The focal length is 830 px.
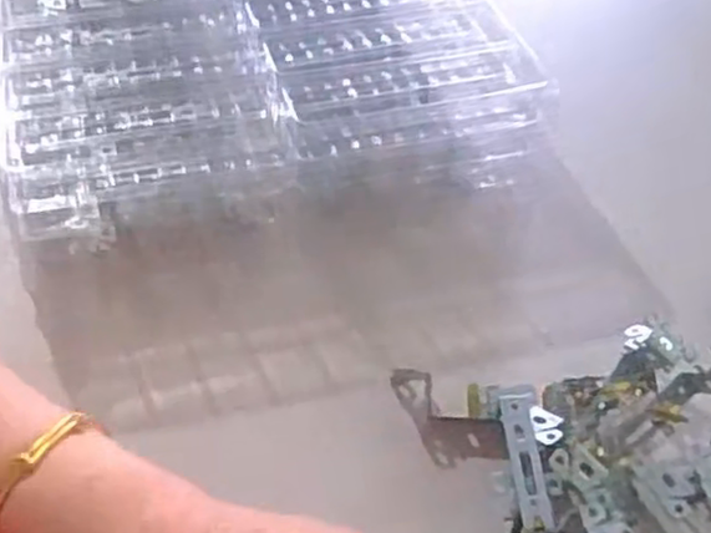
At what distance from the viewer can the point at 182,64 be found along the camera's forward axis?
56.8 cm

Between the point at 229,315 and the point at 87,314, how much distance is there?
8.4 centimetres

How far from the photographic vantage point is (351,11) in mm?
627

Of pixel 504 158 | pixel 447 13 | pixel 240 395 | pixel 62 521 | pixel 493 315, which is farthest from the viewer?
pixel 447 13

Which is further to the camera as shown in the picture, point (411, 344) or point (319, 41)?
point (319, 41)

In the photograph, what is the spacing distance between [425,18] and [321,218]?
0.184 m

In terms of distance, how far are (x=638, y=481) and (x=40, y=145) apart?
384 mm

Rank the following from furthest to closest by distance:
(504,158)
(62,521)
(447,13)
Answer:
(447,13), (504,158), (62,521)

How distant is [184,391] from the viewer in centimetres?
44.9

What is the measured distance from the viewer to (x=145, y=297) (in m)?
0.494

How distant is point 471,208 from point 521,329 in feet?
0.329

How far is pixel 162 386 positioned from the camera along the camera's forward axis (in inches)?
17.75

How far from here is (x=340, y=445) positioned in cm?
44.6

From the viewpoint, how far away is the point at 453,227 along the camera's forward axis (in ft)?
1.807

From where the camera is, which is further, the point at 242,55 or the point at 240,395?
the point at 242,55

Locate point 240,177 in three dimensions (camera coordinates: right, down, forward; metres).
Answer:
(-0.070, -0.054, 0.500)

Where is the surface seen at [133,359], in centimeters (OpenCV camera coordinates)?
(-12.5, 5.2, 46.1)

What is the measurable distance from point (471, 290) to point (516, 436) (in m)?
0.124

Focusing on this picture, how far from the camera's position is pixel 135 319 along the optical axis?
18.99 inches

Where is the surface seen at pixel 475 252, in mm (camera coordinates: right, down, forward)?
(75, -9, 537)

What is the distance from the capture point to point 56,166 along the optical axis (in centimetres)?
48.9

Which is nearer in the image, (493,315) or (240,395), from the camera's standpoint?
(240,395)

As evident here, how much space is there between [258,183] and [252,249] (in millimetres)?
48
